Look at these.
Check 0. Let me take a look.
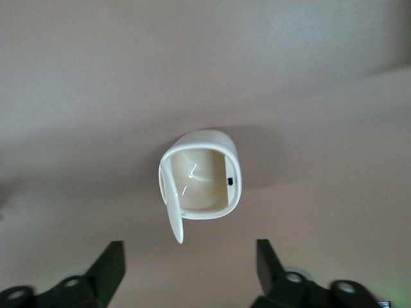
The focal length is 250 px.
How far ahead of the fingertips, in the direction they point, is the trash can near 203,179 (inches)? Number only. 13.5
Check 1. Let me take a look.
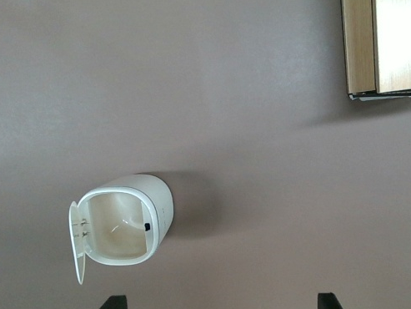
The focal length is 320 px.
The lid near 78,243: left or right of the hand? left
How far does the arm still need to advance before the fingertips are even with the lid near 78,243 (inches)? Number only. 12.6
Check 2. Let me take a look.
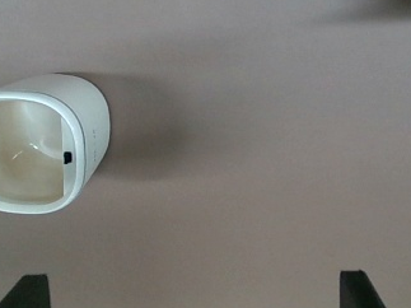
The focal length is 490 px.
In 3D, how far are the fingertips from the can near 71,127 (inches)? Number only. 14.4
